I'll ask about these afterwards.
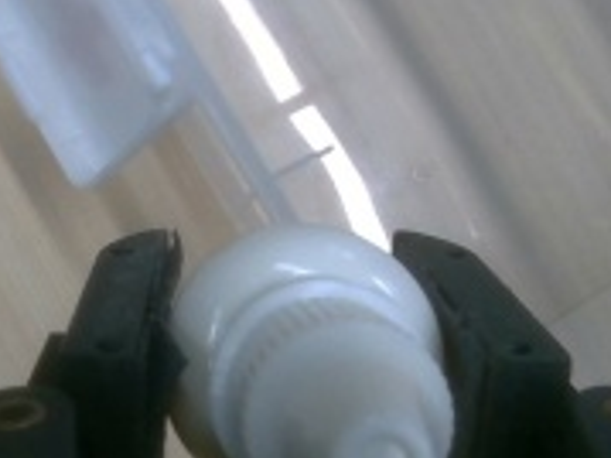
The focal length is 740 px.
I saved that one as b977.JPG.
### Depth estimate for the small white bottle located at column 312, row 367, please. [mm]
70

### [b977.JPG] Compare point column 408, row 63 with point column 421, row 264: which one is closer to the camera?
point column 421, row 264

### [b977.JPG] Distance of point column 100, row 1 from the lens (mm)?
162

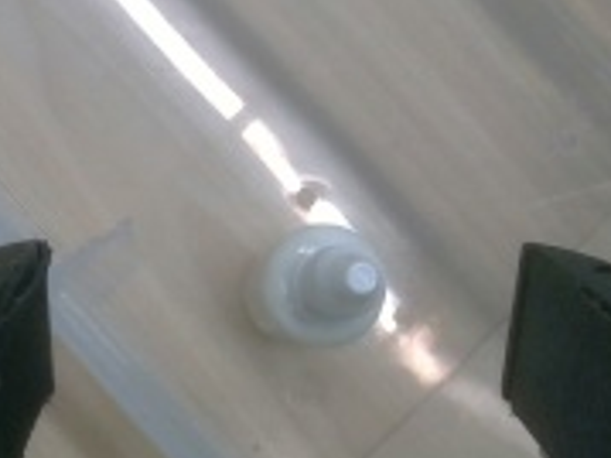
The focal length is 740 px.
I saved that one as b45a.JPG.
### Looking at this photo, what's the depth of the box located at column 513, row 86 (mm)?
256

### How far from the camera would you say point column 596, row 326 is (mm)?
88

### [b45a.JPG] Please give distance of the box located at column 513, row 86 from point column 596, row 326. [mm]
181

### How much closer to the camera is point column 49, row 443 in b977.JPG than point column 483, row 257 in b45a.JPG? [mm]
184

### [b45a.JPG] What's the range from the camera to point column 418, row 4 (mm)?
253

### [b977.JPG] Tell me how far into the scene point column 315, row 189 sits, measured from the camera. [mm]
268

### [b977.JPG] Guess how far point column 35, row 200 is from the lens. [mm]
247

